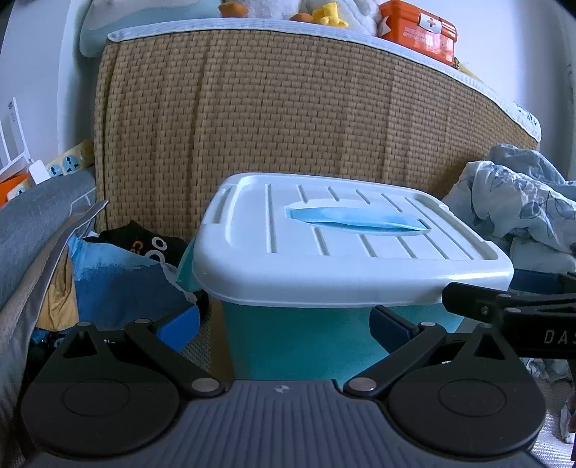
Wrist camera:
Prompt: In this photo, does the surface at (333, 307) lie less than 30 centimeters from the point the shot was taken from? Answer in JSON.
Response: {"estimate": true}

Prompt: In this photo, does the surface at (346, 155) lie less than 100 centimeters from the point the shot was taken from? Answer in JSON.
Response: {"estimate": true}

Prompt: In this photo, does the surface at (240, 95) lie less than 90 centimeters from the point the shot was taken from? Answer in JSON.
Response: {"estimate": true}

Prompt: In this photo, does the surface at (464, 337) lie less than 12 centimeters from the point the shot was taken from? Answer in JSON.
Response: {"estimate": true}

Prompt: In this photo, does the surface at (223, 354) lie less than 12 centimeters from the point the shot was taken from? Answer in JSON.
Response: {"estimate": false}

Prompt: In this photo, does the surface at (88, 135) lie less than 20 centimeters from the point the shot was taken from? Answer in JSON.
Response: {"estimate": false}

